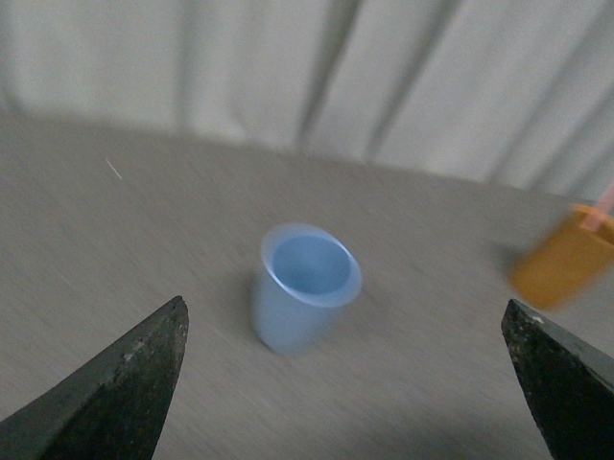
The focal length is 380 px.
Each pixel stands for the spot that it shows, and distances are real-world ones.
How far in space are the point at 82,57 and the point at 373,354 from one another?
1.682 feet

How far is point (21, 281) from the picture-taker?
1.100 feet

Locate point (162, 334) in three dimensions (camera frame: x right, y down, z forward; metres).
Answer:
(-0.032, 0.022, 0.084)

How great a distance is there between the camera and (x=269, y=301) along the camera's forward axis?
12.43 inches

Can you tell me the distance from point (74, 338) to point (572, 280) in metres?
0.545

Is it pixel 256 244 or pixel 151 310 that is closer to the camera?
pixel 151 310

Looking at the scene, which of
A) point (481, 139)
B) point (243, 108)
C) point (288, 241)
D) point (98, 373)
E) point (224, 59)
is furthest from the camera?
point (481, 139)

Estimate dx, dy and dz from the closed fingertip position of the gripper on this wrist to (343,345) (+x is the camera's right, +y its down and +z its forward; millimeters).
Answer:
(28, 93, 287)

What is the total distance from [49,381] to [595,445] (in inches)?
13.23

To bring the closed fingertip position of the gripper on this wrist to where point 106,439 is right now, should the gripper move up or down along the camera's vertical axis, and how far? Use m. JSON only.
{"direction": "down", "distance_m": 0.017}

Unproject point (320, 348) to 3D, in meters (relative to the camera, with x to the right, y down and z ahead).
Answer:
(0.014, 0.111, 0.378)

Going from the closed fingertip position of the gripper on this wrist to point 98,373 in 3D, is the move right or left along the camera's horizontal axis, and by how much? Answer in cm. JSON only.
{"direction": "left", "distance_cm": 4.8}

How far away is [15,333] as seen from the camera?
0.997 ft

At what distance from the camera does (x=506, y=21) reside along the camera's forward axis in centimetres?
51.9

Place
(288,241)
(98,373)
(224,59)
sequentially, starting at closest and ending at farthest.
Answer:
(98,373)
(288,241)
(224,59)

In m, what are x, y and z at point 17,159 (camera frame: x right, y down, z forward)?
(-0.332, -0.088, 0.436)

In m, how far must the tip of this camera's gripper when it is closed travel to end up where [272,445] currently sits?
0.252

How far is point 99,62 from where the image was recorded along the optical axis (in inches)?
19.56

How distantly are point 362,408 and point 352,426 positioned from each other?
0.020 m

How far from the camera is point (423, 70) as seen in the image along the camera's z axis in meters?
0.553

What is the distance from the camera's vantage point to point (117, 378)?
2.72 inches

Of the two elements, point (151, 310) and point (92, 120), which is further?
point (92, 120)

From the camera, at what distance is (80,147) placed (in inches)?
18.89

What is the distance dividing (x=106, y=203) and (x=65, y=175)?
0.065 m

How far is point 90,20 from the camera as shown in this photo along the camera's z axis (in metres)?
0.463

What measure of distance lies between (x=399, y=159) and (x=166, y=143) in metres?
0.382

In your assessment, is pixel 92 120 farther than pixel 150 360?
Yes
